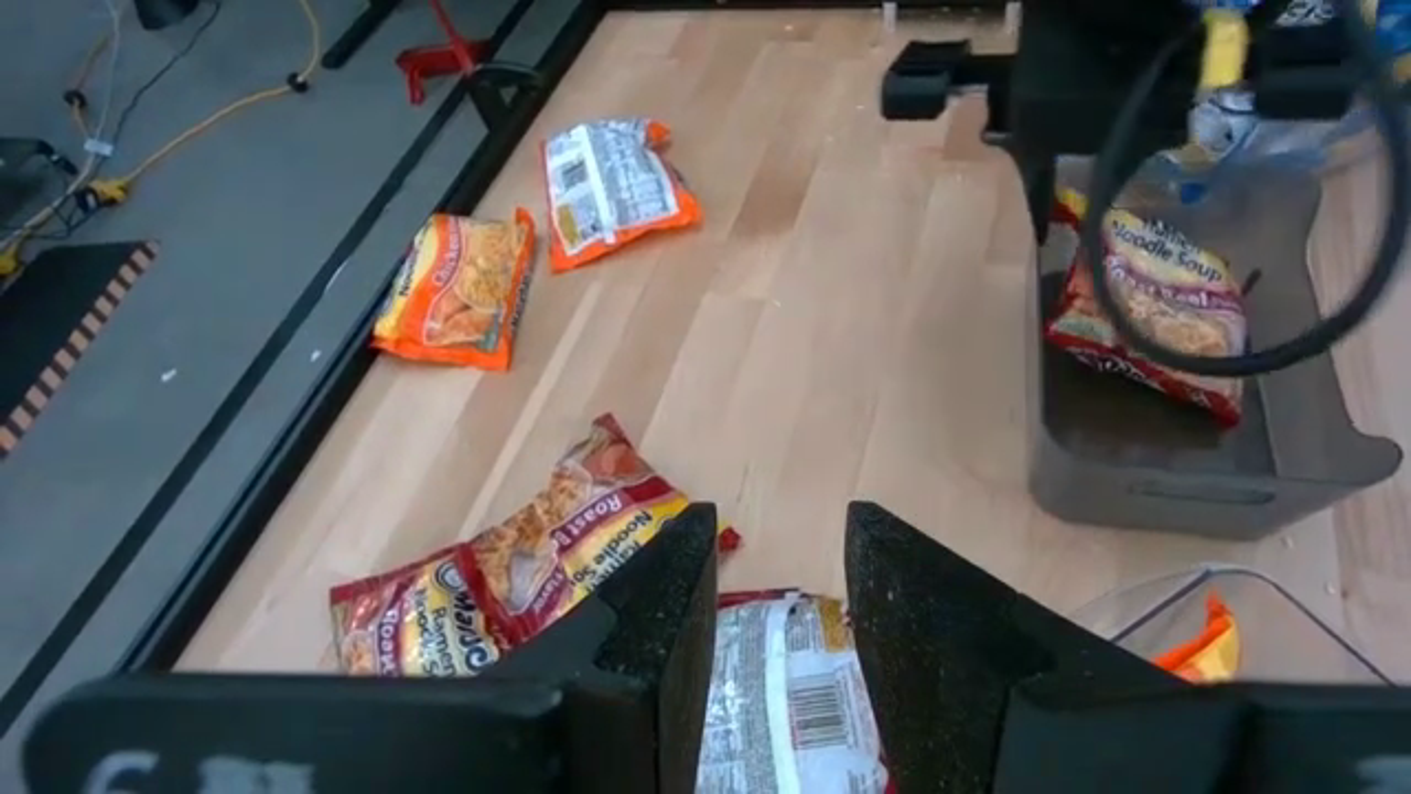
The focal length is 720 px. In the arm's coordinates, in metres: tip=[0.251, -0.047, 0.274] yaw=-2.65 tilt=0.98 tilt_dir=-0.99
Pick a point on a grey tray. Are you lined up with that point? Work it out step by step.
Grey tray: at (1295, 455)
Going straight down, the gripper lands at: (822, 790)
Error right in the picture ≈ 0.265 m
Error up in the picture ≈ 0.147 m
Picture right, in the arm's axes = (cos(yaw), sin(yaw)) = (cos(-2.65), sin(-2.65)) = (-0.882, -0.472)
Picture up, in the arm's axes = (-sin(yaw), cos(yaw)) = (0.472, -0.882)
Move = error right × picture right + error up × picture up = 0.265 × (-0.882, -0.472) + 0.147 × (0.472, -0.882) = (-0.164, -0.255) m
Target = tip + move = (0.251, -0.047) + (-0.164, -0.255) = (0.087, -0.302) m
Length of the move = √((-0.164)² + (-0.255)²) = 0.303 m
Lined up (within 0.02 m)? 0.303 ≥ 0.02, so no
